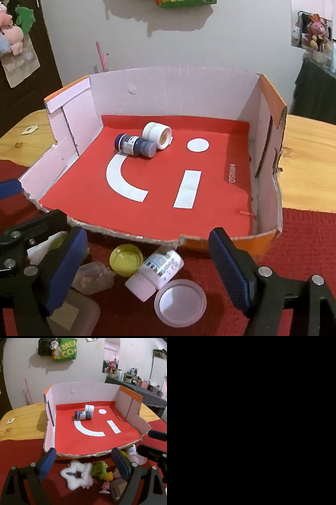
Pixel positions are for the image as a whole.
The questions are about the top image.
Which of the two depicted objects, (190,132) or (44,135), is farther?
(44,135)

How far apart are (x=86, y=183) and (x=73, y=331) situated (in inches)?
7.22

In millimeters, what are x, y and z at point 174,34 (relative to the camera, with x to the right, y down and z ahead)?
(61, -796, 1016)

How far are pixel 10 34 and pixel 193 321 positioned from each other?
149.1 cm

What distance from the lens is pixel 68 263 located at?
76 mm

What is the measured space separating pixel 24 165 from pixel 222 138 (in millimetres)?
353

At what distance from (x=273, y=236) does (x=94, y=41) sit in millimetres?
1481

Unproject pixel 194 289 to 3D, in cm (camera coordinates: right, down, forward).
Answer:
(2.4, 9.7, 14.2)

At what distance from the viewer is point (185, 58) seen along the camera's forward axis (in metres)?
1.10

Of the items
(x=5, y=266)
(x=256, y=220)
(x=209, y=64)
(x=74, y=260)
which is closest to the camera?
(x=5, y=266)

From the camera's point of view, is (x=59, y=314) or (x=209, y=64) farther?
(x=209, y=64)

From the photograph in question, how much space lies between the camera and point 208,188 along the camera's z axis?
0.735 feet

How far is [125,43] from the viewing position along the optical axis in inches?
43.67

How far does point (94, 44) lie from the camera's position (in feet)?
3.76

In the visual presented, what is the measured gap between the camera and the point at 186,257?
0.550 ft

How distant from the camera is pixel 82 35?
1.11 meters

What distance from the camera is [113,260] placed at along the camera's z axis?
161 millimetres

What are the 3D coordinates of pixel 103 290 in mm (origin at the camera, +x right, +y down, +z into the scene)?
(-54, 106, 144)

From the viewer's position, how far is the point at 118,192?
0.23 meters

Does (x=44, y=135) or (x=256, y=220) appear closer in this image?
(x=256, y=220)

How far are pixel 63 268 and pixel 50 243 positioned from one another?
12.8 centimetres

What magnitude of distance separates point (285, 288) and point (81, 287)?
15.0 centimetres

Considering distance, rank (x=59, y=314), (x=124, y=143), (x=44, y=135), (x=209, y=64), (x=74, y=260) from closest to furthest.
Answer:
(x=74, y=260) < (x=59, y=314) < (x=124, y=143) < (x=44, y=135) < (x=209, y=64)
